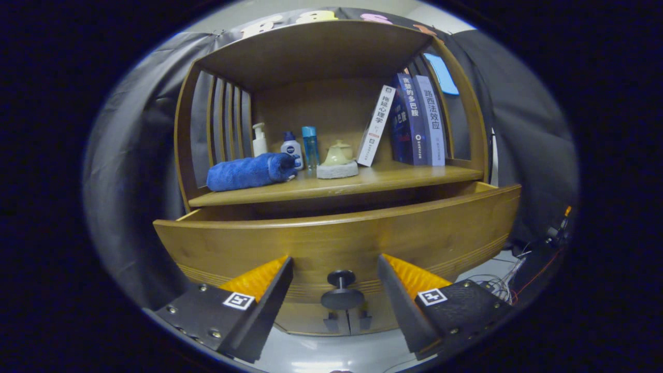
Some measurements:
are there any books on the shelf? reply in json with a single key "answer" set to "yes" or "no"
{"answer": "yes"}
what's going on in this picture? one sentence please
a two-fingered gripper faces a wooden cabinet with an open drawer, and the shelf above holds a blue towel, some bottles, a pale yellow teapot-like object and a few books.
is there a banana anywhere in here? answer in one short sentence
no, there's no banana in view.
Camera distance of the small teapot at <337, 154>? Report lengths in cm. Use a full sentence.
Measured from the camera, the small teapot at <337, 154> is 28.7 centimeters away.
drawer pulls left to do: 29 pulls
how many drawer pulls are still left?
29 pulls
Given the point at <393, 178> and pixel <216, 97>, return the one closer to the camera. Use a full sentence.
Of the point at <393, 178> and pixel <216, 97>, the camera is closer to the point at <393, 178>.
